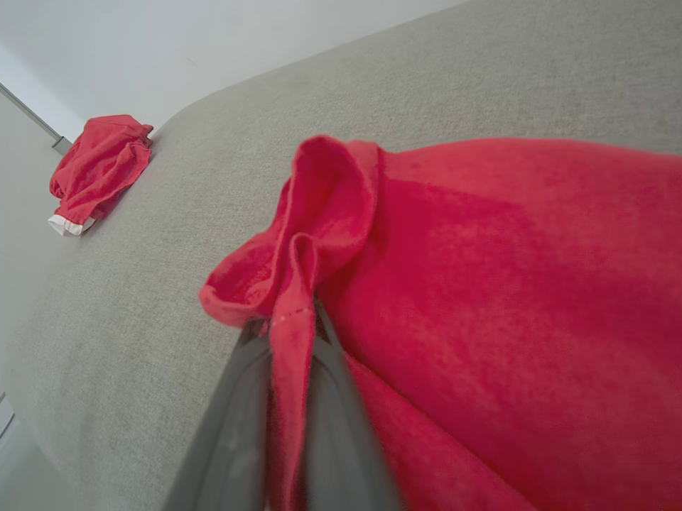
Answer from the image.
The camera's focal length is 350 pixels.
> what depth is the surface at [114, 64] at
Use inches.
Roughly 26.7 inches.
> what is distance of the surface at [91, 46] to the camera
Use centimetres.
Estimated at 65.9 centimetres.
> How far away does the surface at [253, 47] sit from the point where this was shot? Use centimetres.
I'd estimate 56.9 centimetres.
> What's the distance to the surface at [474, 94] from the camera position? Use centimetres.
Approximately 21.3 centimetres.
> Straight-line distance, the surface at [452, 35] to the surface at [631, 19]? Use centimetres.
I get 11.6 centimetres.
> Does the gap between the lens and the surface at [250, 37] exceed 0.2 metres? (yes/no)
yes
